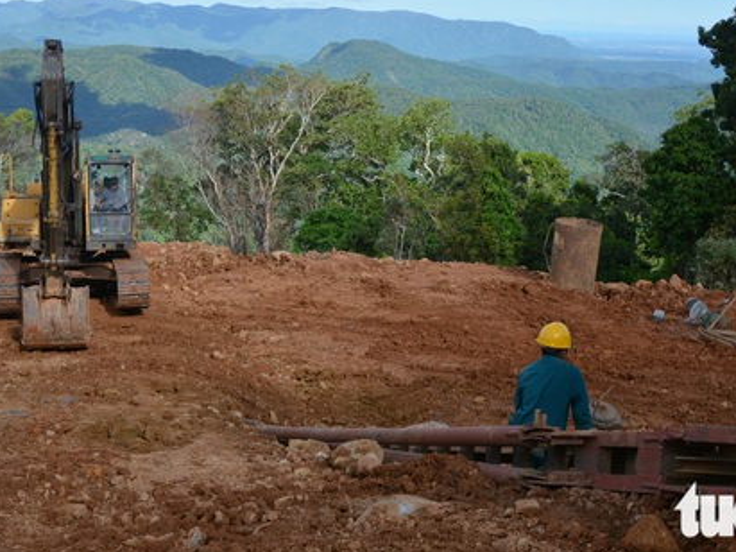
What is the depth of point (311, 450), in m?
8.035
